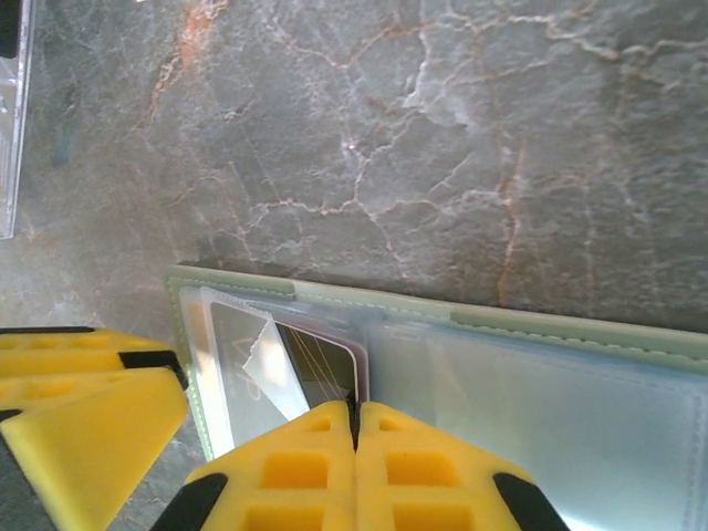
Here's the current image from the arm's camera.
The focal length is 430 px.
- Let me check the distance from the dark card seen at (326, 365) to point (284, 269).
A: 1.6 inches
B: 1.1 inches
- B: 1.1 inches
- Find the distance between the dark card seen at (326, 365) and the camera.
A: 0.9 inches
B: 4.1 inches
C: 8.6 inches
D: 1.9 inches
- B: 4.1 inches
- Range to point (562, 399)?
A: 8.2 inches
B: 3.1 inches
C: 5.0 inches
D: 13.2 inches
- B: 3.1 inches
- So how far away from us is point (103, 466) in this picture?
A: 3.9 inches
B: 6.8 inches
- A: 3.9 inches
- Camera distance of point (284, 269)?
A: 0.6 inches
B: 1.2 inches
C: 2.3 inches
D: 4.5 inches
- D: 4.5 inches
